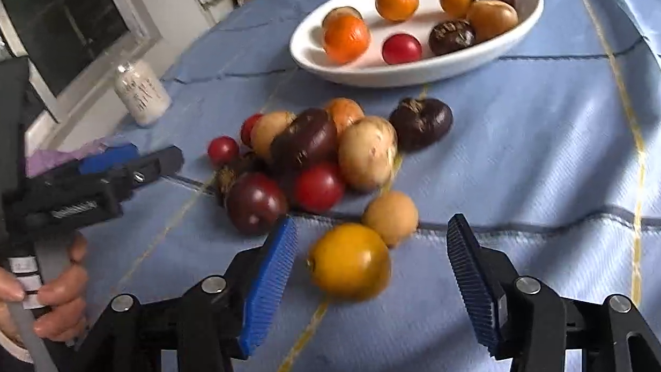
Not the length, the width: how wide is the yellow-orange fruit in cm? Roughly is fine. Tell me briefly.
Probably around 4 centimeters.
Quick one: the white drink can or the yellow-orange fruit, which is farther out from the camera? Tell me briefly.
The white drink can, I'd say.
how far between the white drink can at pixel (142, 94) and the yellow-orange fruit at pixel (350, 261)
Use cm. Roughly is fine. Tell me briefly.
Best guess: 40 centimeters.
